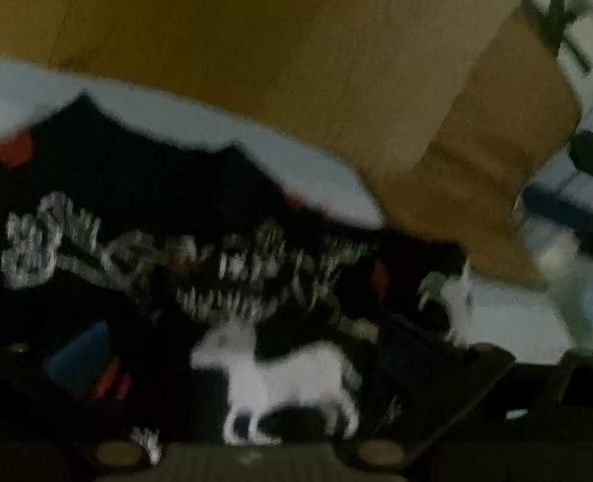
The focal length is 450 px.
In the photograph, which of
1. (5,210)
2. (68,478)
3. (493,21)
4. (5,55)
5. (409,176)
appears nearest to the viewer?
(68,478)

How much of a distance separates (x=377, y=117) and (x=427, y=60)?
77mm

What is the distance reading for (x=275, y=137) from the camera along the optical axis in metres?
0.402

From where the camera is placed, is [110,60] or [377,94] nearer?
[110,60]

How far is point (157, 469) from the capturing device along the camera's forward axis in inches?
2.19

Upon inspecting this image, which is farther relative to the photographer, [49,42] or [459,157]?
[459,157]

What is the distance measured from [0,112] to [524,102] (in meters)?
0.560

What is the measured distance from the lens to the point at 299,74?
1.199ft

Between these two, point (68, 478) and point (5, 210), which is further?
point (5, 210)

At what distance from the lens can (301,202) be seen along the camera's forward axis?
303mm

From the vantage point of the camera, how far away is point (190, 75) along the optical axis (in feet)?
1.093

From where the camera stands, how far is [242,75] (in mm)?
349

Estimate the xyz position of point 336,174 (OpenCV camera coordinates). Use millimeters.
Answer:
(39, -63, 426)

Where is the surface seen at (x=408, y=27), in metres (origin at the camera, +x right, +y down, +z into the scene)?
(0.104, -0.187, 0.357)

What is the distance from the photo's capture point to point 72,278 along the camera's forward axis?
172 millimetres

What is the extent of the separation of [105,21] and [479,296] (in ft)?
1.364

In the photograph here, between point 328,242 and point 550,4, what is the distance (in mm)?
389

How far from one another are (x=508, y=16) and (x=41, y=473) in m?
0.493

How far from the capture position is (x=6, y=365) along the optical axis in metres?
0.078

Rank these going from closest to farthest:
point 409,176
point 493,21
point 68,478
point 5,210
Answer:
point 68,478
point 5,210
point 493,21
point 409,176

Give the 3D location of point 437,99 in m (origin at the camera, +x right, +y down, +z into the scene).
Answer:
(0.148, -0.143, 0.428)

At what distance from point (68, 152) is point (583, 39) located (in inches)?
23.65

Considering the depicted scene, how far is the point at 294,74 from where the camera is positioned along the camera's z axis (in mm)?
365
